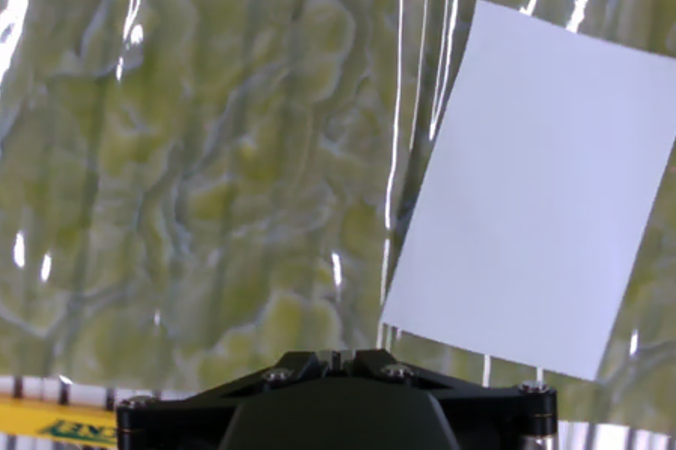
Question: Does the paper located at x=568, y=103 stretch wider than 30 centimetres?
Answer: No

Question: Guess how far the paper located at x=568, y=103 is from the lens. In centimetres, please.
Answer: Roughly 61.5 centimetres

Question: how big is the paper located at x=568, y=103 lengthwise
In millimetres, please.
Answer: Roughly 300 millimetres

